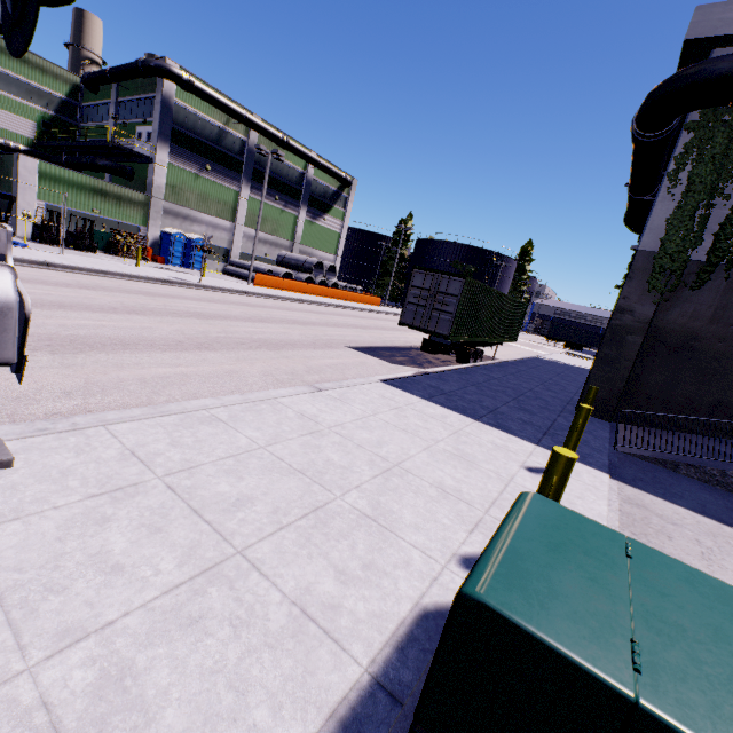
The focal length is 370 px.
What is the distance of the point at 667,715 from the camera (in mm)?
1256

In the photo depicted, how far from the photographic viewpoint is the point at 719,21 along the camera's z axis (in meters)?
8.84

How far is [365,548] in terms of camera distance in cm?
326

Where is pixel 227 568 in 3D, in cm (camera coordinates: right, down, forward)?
(-103, 149, 270)

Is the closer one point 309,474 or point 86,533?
point 86,533

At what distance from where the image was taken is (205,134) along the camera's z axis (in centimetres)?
3175

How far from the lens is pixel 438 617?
272cm

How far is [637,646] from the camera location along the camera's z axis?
4.90 feet

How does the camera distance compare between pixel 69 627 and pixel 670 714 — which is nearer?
pixel 670 714

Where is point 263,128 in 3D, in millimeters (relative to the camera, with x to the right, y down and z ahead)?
(-9483, -21986, 33906)

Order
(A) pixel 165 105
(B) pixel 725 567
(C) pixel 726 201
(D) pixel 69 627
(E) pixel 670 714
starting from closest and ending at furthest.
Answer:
1. (E) pixel 670 714
2. (D) pixel 69 627
3. (B) pixel 725 567
4. (C) pixel 726 201
5. (A) pixel 165 105

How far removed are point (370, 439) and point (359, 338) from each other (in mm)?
11859

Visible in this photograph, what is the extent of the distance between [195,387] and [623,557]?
6464mm

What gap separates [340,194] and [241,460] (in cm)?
4855

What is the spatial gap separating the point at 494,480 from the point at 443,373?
7.12m

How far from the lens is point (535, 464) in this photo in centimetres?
620

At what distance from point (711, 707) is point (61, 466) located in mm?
4521

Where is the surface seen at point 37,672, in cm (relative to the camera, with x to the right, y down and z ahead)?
(-165, 153, 183)

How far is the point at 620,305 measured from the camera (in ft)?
34.9

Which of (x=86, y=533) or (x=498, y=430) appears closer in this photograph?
(x=86, y=533)

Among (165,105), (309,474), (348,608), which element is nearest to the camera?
(348,608)

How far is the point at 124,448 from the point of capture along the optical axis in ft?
12.6

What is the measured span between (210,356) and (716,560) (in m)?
9.45
